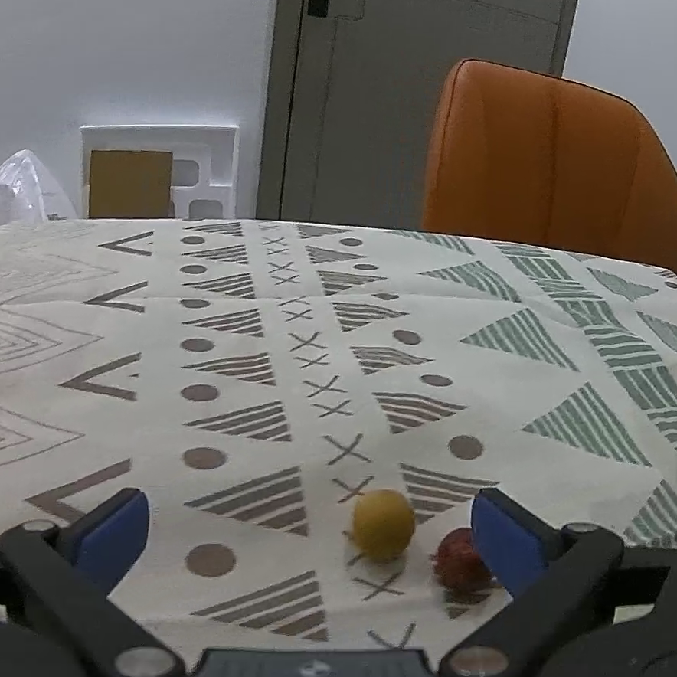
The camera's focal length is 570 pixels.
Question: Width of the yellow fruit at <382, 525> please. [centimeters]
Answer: Something like 2.5 cm.

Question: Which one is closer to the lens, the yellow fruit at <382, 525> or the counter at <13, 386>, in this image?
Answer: That would be the yellow fruit.

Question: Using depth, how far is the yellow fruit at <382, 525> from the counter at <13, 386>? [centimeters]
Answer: Just about 19.5 cm.

